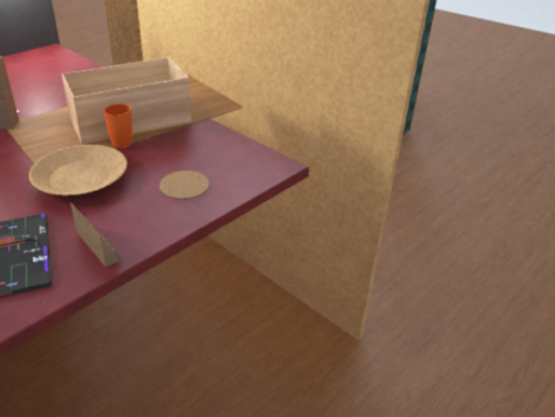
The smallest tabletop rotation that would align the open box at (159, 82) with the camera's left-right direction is 28°.
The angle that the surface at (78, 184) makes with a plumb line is 90°.
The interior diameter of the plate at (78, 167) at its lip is 187 millimeters.
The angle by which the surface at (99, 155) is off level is 30°.
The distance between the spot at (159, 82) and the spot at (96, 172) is 265 millimeters.
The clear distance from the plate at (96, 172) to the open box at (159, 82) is 49 millimeters.
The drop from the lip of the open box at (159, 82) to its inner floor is 115 millimeters.
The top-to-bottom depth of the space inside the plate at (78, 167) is 20 millimeters.
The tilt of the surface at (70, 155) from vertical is 60°.
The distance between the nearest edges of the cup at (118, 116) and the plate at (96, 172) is 33 millimeters.
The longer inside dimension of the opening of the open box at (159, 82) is 265 millimeters.
